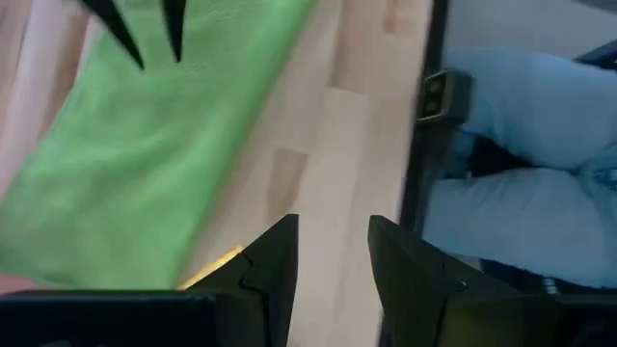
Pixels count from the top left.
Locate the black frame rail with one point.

[423, 145]

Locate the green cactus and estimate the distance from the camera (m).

green cactus not visible

